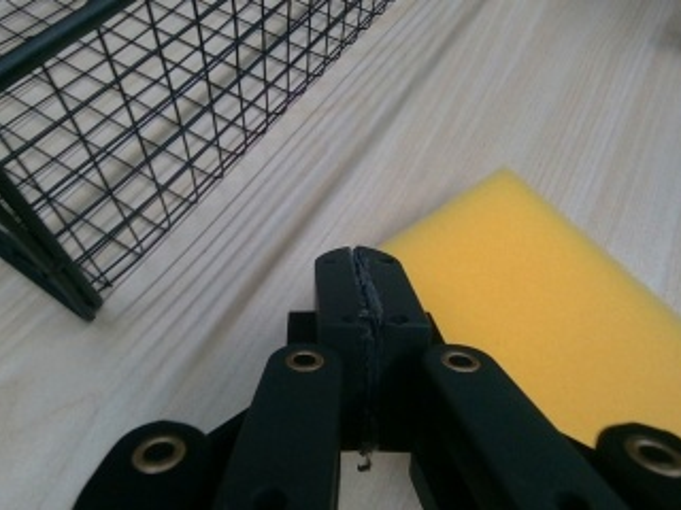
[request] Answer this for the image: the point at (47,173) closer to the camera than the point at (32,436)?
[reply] No
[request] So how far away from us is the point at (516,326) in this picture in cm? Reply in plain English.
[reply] In camera coordinates, the point at (516,326) has a depth of 13.2 cm.
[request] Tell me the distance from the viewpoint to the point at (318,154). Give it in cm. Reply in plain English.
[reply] The point at (318,154) lies at roughly 17.4 cm from the camera.
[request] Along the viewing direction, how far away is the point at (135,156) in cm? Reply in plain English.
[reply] The depth of the point at (135,156) is 16.3 cm.
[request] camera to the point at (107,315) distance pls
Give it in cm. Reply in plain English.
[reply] The point at (107,315) lies at roughly 13.5 cm from the camera.
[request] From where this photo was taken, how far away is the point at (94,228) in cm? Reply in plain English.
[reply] Looking through the camera, the point at (94,228) is about 14.8 cm away.
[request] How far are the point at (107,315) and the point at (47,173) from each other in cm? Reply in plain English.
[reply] distance from the point at (107,315) to the point at (47,173) is roughly 6.1 cm
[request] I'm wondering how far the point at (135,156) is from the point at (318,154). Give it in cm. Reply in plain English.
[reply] The point at (318,154) and the point at (135,156) sit about 6.7 cm from each other.
